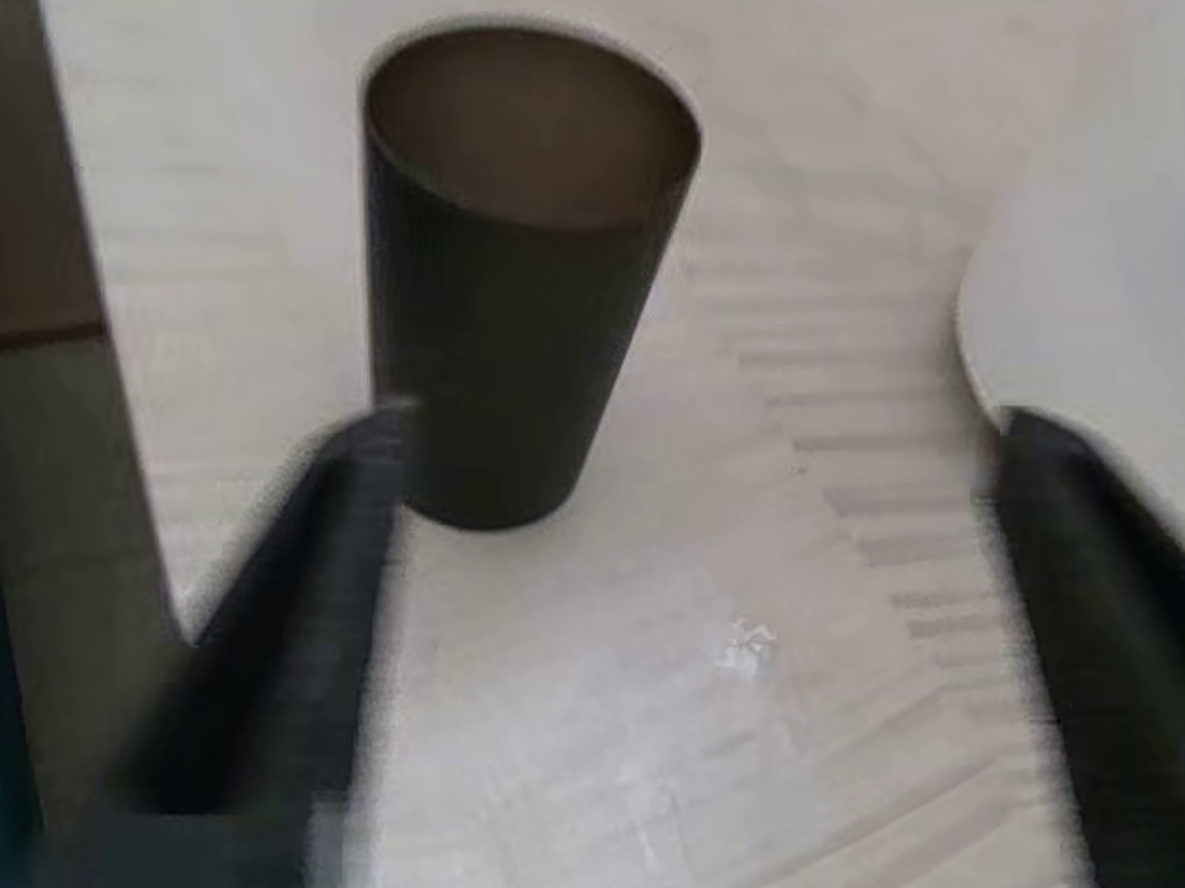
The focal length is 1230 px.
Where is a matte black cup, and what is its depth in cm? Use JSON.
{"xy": [516, 266], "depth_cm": 25.9}
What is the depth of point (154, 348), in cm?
36.7
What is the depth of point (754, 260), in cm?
45.4
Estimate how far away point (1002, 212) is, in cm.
38.9
